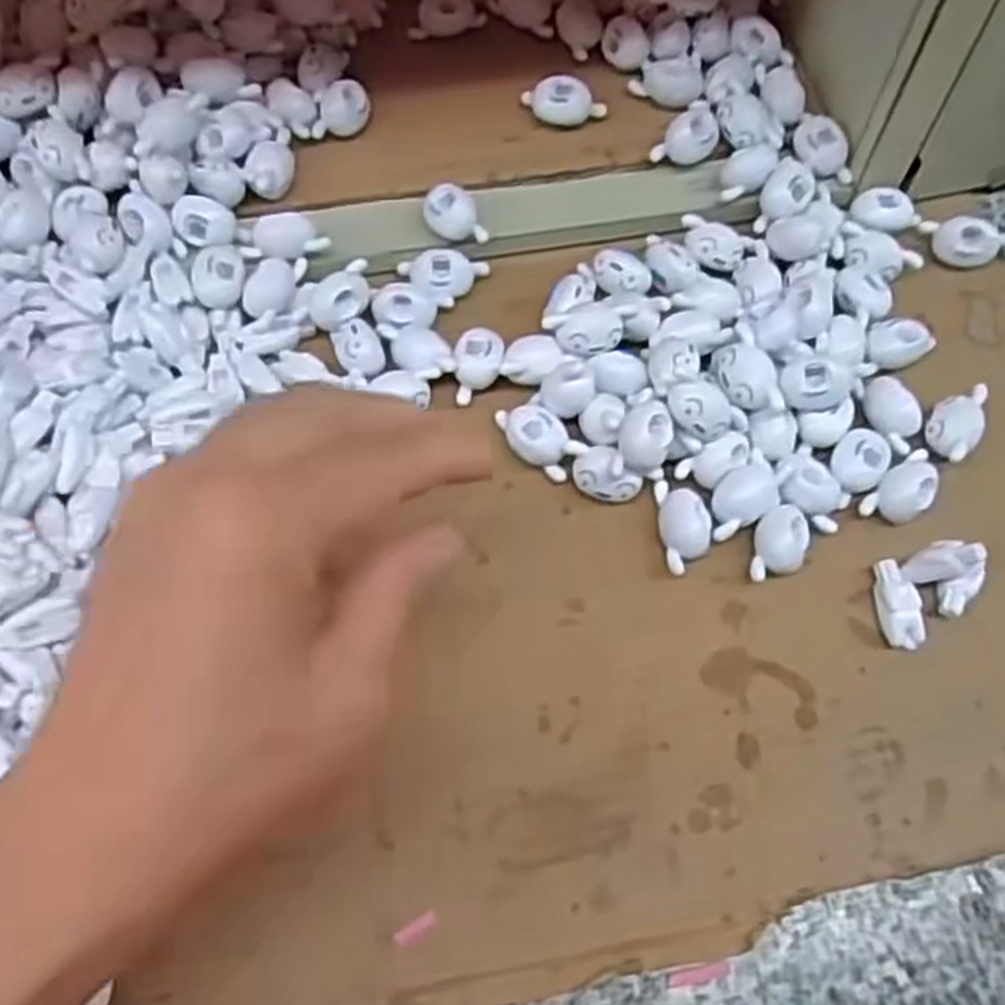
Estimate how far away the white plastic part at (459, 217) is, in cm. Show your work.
Opposite edges: (428, 192), (487, 240)
Physical size ≈ 2.9 cm
Size in the image = √((487 - 428)² + (240 - 192)²) = 76 px
Focal length ≈ 950 px
Depth = focal length · physical size / size in the image = 950 · 2.9 / 76 = 36.2 cm
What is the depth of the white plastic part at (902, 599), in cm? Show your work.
Opposite edges: (892, 558), (905, 650)
Physical size ≈ 3.1 cm
Size in the image = √((905 - 892)² + (650 - 558)²) = 93 px
Depth = focal length · physical size / size in the image = 950 · 3.1 / 93 = 31.7 cm
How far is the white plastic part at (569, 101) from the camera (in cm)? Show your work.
Opposite edges: (521, 104), (604, 104)
Physical size ≈ 3.4 cm
Size in the image = 604 - 521 = 83 px
Depth = focal length · physical size / size in the image = 950 · 3.4 / 83 = 38.9 cm
